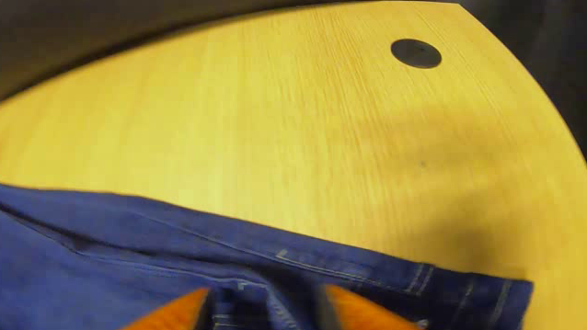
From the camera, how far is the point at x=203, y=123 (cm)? 28.0
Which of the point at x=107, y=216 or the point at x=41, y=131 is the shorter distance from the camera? point at x=107, y=216
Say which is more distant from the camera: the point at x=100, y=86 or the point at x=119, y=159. point at x=100, y=86
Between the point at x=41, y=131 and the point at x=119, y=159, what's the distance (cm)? 22.2
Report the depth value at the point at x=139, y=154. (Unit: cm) 27.2
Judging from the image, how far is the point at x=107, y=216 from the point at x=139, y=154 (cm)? 8.2
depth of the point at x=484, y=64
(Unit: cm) 28.0
